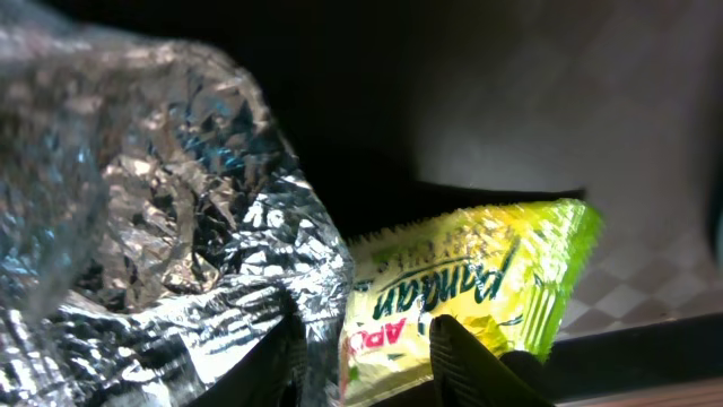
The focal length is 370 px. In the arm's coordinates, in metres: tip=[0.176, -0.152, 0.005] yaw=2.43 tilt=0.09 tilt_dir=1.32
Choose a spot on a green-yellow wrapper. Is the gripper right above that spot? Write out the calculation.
Green-yellow wrapper: at (482, 265)
Spot straight below the gripper: (360, 334)
Gap right in the image ≈ 0.033 m
Gap up in the image ≈ 0.014 m
Image right, in the arm's axes = (cos(yaw), sin(yaw)) = (cos(2.43), sin(2.43)) = (-0.757, 0.653)
Image up, in the arm's axes = (-sin(yaw), cos(yaw)) = (-0.653, -0.757)
Move = gap right * image right + gap up * image up = 0.033 * (-0.757, 0.653) + 0.014 * (-0.653, -0.757) = (-0.034, 0.011) m
Goal = tip + move = (0.176, -0.152) + (-0.034, 0.011) = (0.142, -0.141) m
Distance to move = sqrt((-0.034)^2 + 0.011^2) = 0.036 m
Lined up (within 0.02 m)? 0.036 >= 0.02, so no
